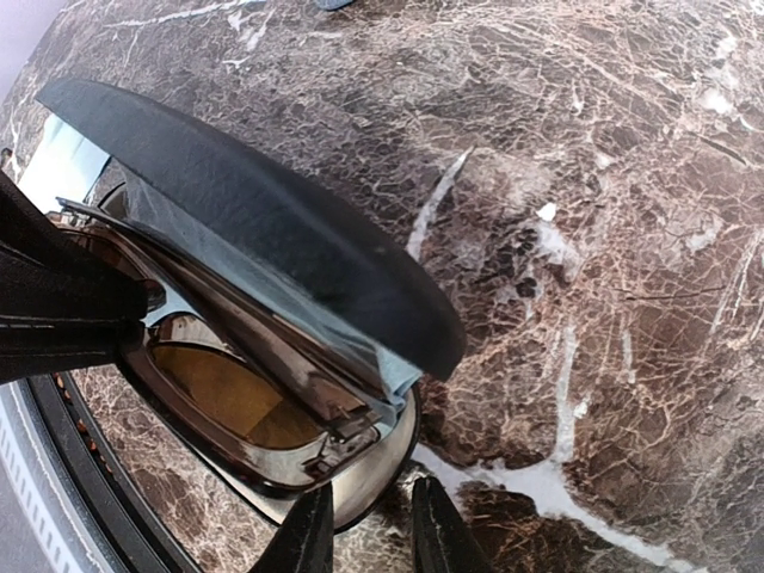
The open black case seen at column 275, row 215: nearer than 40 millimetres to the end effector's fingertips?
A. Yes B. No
B. No
